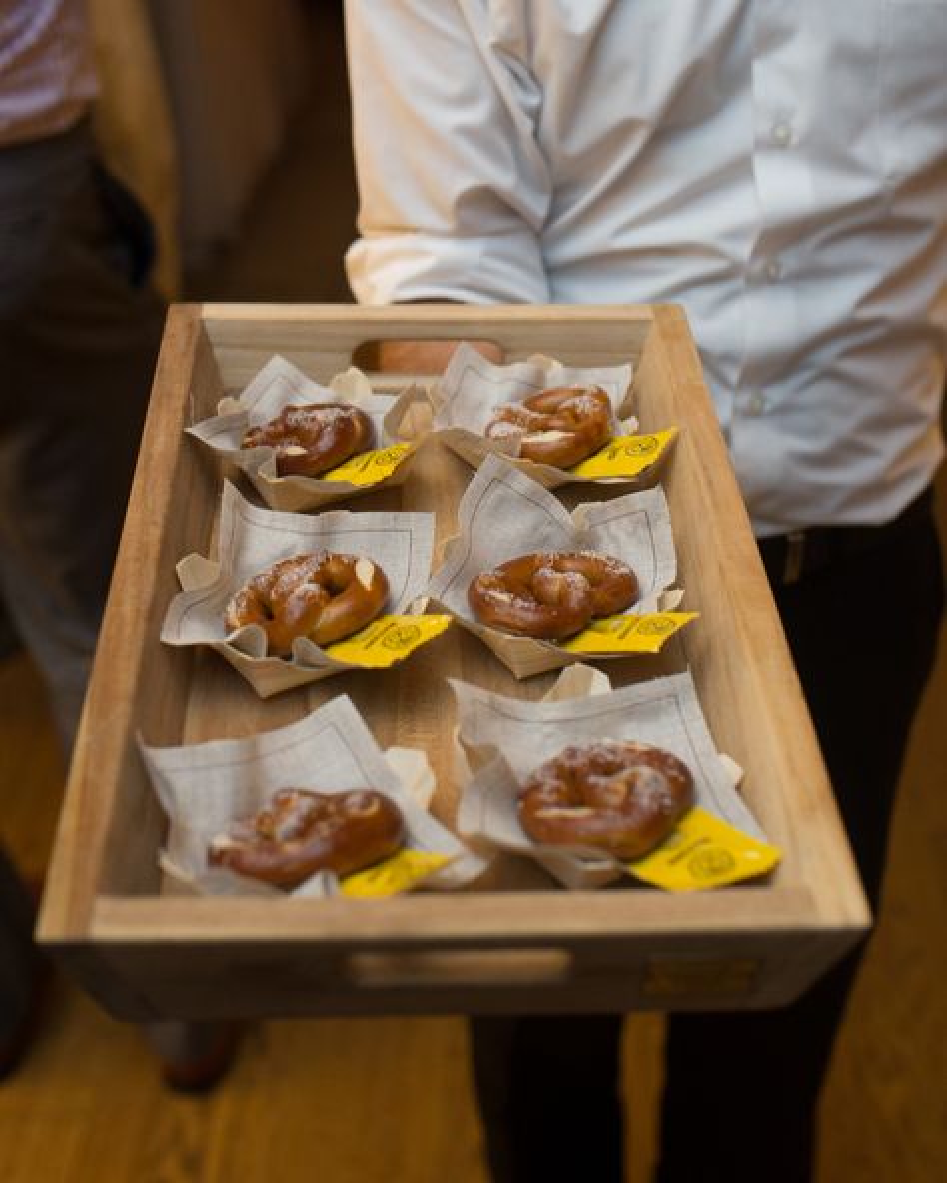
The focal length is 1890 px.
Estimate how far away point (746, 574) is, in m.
1.027
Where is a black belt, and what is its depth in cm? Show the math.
Location: (834, 542)
Edges: (764, 564), (932, 510)
Apparent size = sqrt((932 - 764)^2 + (564 - 510)^2) = 176 px
Physical size ≈ 12.1 cm
Distance = focal length * physical size / apparent size = 1890 * 12.1 / 176 = 129.9 cm
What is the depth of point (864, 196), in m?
1.179
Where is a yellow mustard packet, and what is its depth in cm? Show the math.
Location: (704, 856)
Edges: (628, 864), (778, 848)
Apparent size = sqrt((778 - 628)^2 + (864 - 848)^2) = 151 px
Physical size ≈ 7.4 cm
Distance = focal length * physical size / apparent size = 1890 * 7.4 / 151 = 92.6 cm
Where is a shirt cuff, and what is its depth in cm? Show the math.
Location: (448, 268)
Edges: (346, 266), (544, 270)
Apparent size = sqrt((544 - 346)^2 + (270 - 266)^2) = 198 px
Physical size ≈ 13.4 cm
Distance = focal length * physical size / apparent size = 1890 * 13.4 / 198 = 127.9 cm
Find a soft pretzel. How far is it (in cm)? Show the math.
Location: (310, 836)
Edges: (208, 854), (402, 820)
Apparent size = sqrt((402 - 208)^2 + (854 - 820)^2) = 197 px
Physical size ≈ 9.7 cm
Distance = focal length * physical size / apparent size = 1890 * 9.7 / 197 = 93.1 cm
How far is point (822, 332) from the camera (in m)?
1.228
